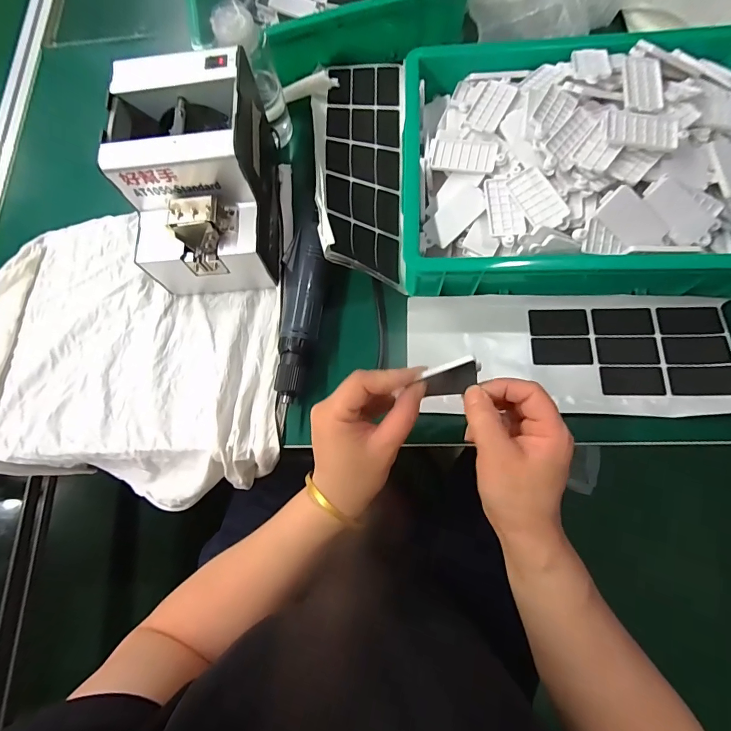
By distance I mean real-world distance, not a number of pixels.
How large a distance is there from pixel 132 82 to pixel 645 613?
1498 millimetres

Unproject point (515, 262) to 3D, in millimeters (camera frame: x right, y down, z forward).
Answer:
(136, -95, 374)

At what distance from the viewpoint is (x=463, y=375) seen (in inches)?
12.61

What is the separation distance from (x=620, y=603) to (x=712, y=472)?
16.89 inches

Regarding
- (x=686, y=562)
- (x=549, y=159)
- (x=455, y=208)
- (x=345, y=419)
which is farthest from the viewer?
(x=686, y=562)

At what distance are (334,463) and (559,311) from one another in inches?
11.33

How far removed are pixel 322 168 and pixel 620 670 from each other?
50.2 cm

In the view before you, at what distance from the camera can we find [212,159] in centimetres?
33.7

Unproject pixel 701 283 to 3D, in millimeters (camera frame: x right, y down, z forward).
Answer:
(313, -77, 393)

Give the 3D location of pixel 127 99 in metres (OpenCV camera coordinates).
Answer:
(-0.227, -0.252, 0.362)

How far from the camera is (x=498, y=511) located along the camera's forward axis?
0.993ft

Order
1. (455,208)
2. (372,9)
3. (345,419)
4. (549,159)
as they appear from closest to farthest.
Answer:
1. (345,419)
2. (549,159)
3. (455,208)
4. (372,9)

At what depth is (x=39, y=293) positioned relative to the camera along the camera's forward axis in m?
0.443

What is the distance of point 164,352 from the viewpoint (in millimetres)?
433

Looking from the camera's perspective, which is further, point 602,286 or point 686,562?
point 686,562

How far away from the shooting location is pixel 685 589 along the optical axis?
1.033m

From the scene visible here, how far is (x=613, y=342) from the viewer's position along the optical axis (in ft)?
1.349

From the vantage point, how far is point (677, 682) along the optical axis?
0.985 m

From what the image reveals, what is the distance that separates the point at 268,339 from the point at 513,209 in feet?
0.903

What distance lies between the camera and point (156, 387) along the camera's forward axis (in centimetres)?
42.0

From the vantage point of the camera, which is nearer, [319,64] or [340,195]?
[340,195]

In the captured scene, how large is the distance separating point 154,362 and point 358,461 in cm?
27.3

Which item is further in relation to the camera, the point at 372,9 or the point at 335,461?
the point at 372,9
